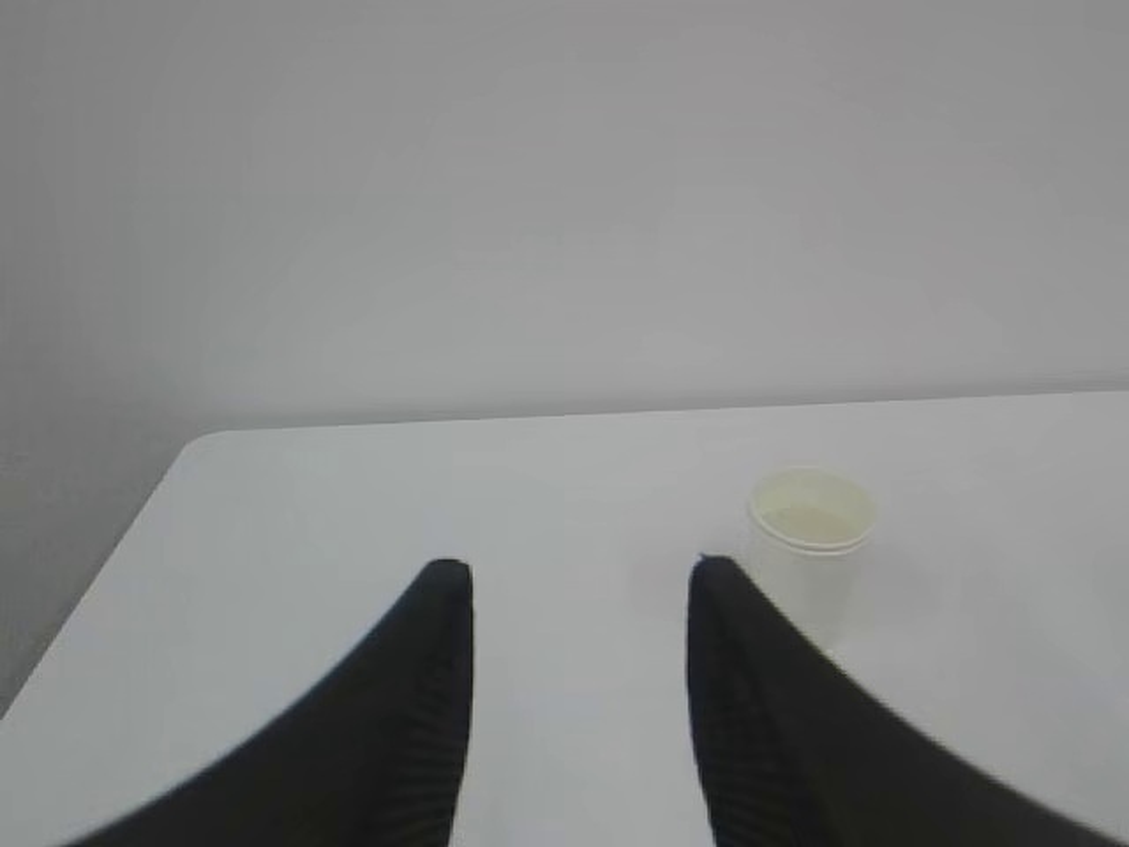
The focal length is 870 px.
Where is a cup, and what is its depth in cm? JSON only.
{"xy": [814, 516], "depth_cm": 51.7}
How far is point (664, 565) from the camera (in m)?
0.56
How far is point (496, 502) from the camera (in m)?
0.63
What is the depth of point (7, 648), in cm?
83.7
